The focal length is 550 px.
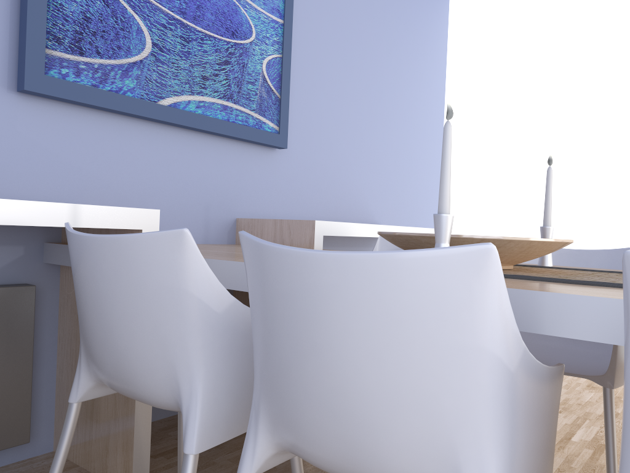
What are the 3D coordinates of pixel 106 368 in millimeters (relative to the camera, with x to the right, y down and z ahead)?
(-448, 283, 1171)

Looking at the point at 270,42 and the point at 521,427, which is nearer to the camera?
the point at 521,427

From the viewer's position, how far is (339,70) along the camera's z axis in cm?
312

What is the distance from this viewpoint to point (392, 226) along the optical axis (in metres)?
2.75

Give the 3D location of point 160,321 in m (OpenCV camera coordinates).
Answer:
(-0.30, 0.16, 1.05)

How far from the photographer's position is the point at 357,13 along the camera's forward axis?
324 cm

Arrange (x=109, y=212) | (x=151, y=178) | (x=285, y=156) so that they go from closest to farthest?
(x=109, y=212) → (x=151, y=178) → (x=285, y=156)

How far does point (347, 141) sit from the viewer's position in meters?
3.22

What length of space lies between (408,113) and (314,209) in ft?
4.10

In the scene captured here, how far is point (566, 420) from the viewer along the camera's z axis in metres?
2.44

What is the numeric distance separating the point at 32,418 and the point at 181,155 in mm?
1109

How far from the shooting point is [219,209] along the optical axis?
8.00 feet

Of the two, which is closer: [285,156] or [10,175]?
[10,175]

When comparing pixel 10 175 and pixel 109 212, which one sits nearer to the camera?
pixel 109 212

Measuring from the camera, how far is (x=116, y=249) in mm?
1057

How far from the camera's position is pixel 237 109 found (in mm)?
2408

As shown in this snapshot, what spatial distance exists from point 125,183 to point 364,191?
65.9 inches

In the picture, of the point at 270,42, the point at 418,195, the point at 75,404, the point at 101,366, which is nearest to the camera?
the point at 101,366

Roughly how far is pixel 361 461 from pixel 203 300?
0.44 m

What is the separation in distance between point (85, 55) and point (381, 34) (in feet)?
6.96

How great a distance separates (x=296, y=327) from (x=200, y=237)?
164 centimetres

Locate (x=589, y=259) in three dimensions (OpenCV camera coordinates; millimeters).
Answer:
(997, 84, 1981)

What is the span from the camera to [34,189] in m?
1.79
